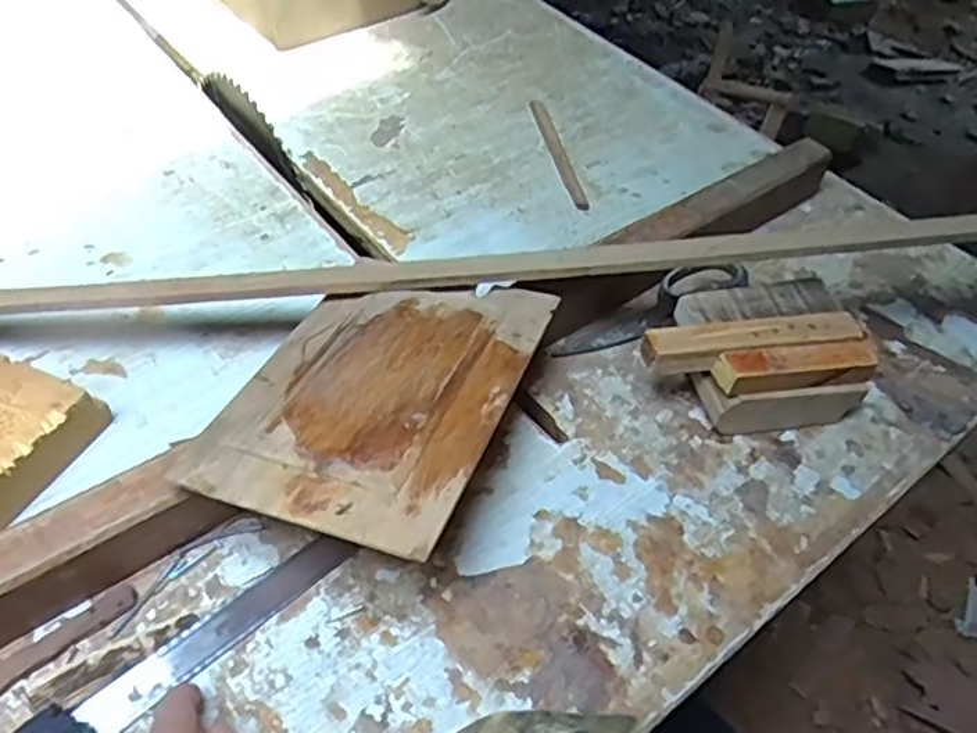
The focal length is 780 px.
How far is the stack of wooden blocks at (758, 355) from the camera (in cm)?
54.0
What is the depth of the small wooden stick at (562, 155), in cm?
75.7
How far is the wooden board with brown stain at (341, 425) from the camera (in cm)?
46.0
